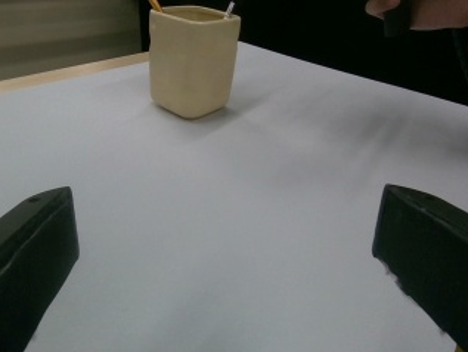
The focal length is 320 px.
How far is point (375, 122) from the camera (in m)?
0.426
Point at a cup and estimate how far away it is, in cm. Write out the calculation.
Location: (194, 59)
Edges: (149, 59), (235, 59)
Apparent span = 235 - 149 = 86 px
Physical span ≈ 9.9 cm
Distance from the camera = focal length · physical span / apparent span = 320 · 9.9 / 86 = 36.8 cm
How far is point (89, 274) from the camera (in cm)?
20.2
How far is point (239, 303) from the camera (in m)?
0.194
